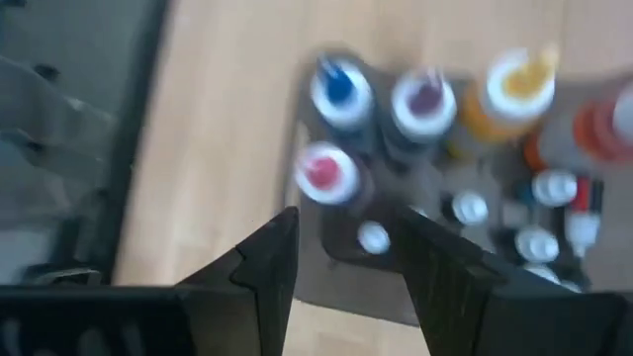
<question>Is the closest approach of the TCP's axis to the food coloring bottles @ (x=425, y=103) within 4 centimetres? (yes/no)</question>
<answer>No.</answer>
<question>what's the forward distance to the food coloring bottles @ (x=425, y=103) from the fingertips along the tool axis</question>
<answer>Around 1.9 inches.</answer>
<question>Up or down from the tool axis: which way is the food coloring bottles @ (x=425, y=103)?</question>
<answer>Up.</answer>
